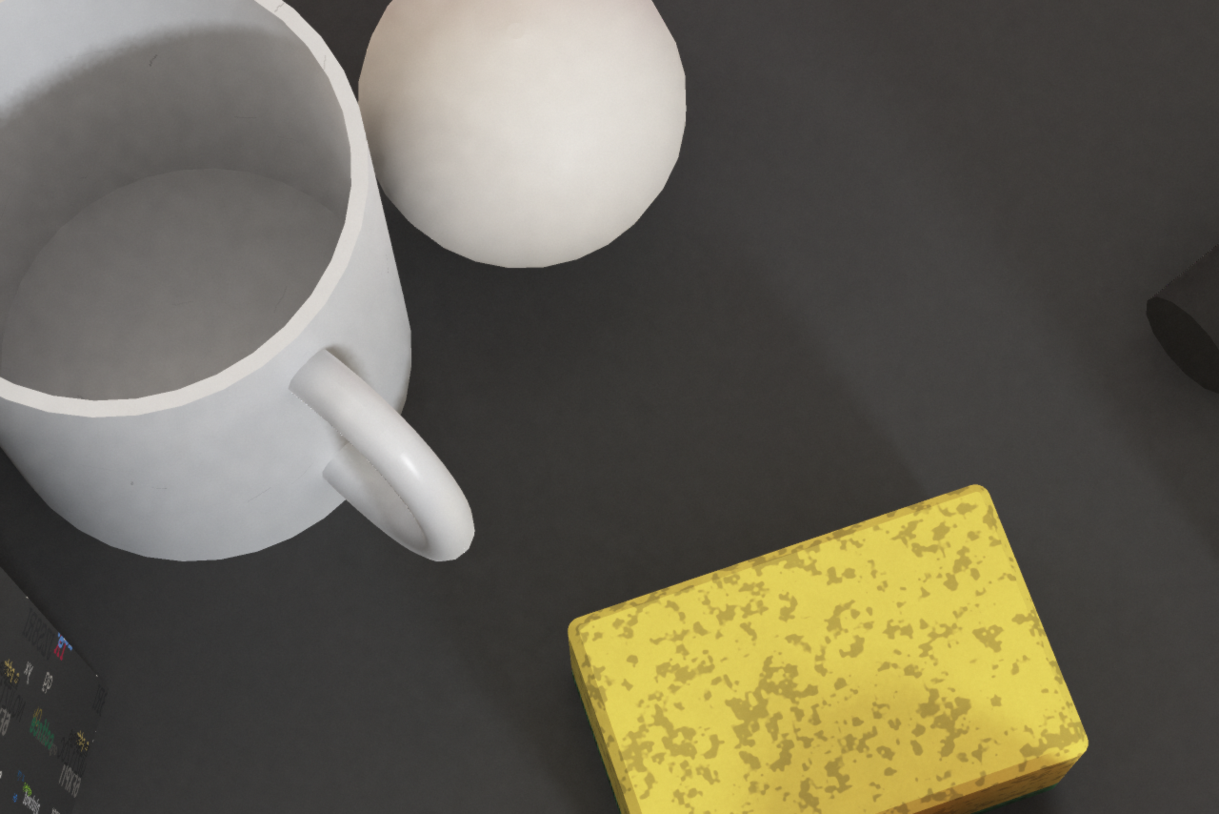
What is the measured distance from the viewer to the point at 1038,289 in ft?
1.87

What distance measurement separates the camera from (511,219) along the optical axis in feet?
1.73

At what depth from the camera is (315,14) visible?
0.59 metres

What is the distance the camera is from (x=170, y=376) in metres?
0.56

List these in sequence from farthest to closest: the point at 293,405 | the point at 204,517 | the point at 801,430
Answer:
1. the point at 801,430
2. the point at 204,517
3. the point at 293,405

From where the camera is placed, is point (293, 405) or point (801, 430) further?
point (801, 430)

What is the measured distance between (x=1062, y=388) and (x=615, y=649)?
0.12m

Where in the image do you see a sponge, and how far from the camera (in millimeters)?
(835, 677), 504 millimeters

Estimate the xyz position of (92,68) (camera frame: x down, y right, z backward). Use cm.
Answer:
(-6.6, -10.0, -52.3)

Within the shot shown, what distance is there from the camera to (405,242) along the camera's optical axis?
57.5 cm

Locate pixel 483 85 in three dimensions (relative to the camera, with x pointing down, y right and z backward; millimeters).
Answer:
(-61, -24, -516)

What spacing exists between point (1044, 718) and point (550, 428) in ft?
0.40

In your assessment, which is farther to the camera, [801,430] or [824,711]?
[801,430]

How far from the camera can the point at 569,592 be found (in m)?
0.55

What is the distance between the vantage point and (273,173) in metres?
0.57

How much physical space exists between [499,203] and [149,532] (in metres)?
0.10

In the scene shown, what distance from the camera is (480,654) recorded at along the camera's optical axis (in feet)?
1.80
